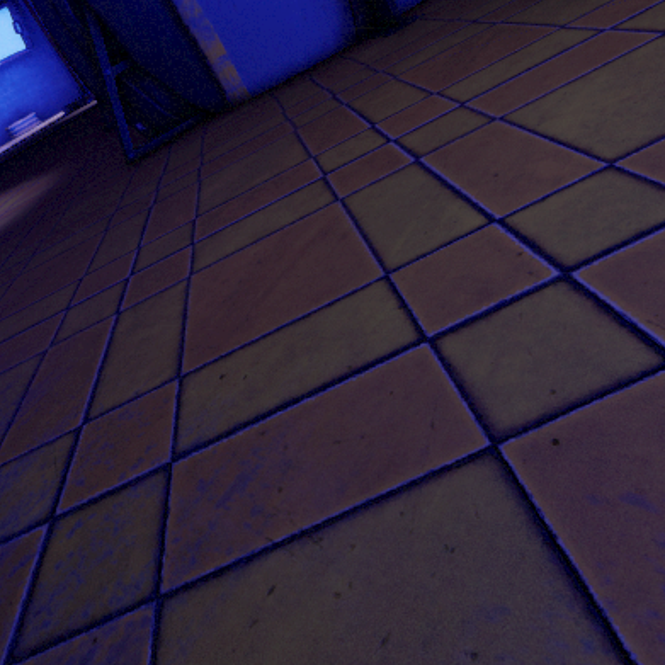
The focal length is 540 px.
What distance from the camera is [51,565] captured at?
161cm

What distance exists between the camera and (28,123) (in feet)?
113

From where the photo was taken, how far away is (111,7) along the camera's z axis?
5.44 m

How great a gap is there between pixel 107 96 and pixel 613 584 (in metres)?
6.67

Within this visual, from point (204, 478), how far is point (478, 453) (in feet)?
2.58

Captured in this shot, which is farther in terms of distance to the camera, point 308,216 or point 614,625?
point 308,216

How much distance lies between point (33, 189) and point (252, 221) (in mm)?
7347

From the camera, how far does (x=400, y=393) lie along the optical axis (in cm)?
155

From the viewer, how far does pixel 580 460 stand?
47.0 inches

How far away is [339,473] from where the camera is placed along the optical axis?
1.43 meters

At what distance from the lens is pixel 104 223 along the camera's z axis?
455 centimetres

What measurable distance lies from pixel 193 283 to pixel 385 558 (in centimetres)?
189

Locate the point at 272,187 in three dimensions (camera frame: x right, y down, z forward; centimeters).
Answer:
(-39, -93, 335)

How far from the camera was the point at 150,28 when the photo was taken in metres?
5.56

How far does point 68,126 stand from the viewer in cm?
1796

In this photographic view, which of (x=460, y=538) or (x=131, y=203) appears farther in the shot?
(x=131, y=203)

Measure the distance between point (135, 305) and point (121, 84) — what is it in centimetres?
467

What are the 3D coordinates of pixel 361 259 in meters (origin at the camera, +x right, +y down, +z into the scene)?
(0.11, -0.31, 2.20)

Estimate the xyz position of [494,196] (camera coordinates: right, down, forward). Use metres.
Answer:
(0.63, -0.54, 2.13)

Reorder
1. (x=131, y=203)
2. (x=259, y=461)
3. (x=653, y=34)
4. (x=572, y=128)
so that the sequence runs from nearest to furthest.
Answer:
(x=259, y=461), (x=572, y=128), (x=653, y=34), (x=131, y=203)

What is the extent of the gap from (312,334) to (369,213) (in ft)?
2.67

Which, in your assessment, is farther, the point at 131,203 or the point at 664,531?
the point at 131,203

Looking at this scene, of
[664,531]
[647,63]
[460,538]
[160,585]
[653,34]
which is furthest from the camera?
[653,34]
